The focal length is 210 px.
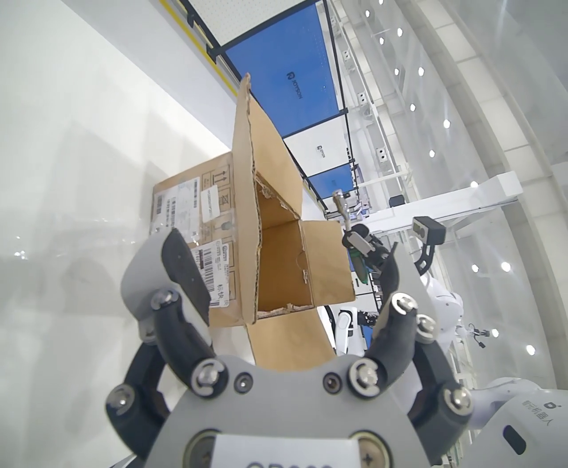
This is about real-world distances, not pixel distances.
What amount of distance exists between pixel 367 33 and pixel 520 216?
19.132ft

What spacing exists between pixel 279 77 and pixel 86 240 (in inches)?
106.62

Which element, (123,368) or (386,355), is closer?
(386,355)

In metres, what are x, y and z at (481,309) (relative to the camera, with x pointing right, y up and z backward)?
(4.596, -1.817, -4.830)

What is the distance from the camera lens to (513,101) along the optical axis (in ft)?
12.318

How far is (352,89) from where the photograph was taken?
502.2 cm

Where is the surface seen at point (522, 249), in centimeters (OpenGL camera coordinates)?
(489.3, -33.7, -411.1)

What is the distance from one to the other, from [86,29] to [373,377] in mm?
528

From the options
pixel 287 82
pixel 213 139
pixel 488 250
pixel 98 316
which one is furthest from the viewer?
pixel 488 250

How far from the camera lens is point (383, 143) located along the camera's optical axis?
5632 mm

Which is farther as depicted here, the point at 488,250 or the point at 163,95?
the point at 488,250

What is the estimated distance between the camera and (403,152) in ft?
18.710

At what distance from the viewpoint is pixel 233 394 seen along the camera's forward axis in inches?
2.16

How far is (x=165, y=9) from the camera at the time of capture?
56.84 inches

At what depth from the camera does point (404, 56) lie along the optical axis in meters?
5.160

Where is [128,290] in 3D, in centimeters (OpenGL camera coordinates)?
(-6.3, -2.2, -8.0)

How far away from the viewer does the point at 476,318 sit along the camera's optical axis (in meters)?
4.808

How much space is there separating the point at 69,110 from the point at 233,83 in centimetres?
255.3

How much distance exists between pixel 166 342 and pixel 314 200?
5.047 meters

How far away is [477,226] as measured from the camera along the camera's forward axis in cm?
500.8

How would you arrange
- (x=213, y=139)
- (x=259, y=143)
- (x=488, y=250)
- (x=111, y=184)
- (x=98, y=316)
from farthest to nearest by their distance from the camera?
(x=488, y=250) → (x=213, y=139) → (x=259, y=143) → (x=111, y=184) → (x=98, y=316)

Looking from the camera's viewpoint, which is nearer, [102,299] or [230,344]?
[102,299]

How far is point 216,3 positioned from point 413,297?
254.3cm
